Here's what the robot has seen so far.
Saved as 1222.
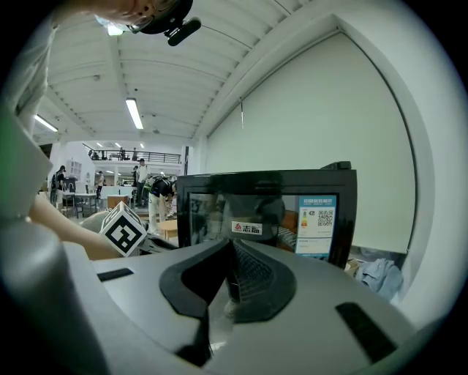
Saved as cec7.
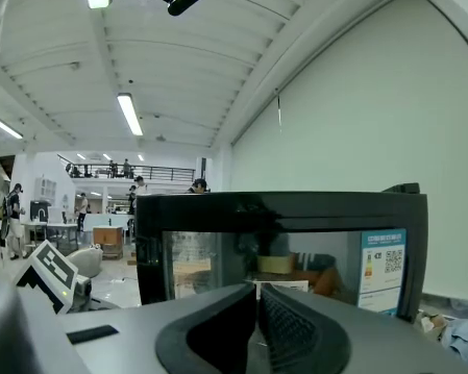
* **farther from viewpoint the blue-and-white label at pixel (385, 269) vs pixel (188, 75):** Pixel (188, 75)
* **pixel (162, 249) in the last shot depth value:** 0.174 m
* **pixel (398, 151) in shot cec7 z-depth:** 0.567 m
